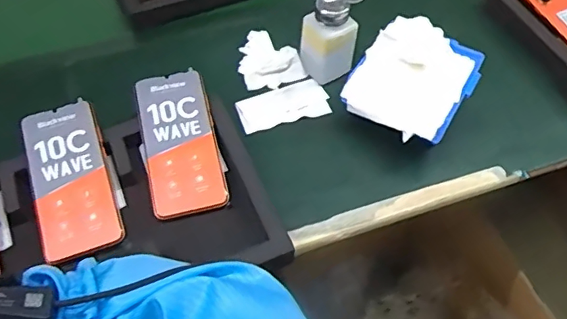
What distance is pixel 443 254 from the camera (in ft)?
3.410

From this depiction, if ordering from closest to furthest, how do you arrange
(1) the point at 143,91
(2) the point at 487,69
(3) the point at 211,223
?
(3) the point at 211,223 → (1) the point at 143,91 → (2) the point at 487,69

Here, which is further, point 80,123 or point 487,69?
point 487,69

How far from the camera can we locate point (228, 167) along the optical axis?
56.4 centimetres

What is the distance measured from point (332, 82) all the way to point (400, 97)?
0.108 meters

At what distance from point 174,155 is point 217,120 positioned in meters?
0.076

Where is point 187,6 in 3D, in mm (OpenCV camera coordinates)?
(-133, -213, 719)

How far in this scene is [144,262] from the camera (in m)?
0.426

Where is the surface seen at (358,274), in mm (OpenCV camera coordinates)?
(157, 241, 1083)

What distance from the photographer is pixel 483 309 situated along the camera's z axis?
89.9cm

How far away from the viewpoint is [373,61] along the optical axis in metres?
0.581

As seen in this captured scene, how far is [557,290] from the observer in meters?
1.214

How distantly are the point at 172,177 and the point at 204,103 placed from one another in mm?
93

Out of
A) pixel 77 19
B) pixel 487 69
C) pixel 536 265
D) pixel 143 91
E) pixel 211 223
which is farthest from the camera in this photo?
pixel 536 265

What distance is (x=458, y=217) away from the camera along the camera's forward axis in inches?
40.64

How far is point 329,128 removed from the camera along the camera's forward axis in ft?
2.007

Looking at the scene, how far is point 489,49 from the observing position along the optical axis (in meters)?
0.720

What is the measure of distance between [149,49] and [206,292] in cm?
41.9

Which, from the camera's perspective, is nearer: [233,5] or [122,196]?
[122,196]

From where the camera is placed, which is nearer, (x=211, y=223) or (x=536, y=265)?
(x=211, y=223)

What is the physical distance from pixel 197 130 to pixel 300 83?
0.159m

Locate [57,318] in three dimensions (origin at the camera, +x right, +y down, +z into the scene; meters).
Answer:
(-0.162, 0.113, 0.370)

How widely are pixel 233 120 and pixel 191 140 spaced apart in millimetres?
73
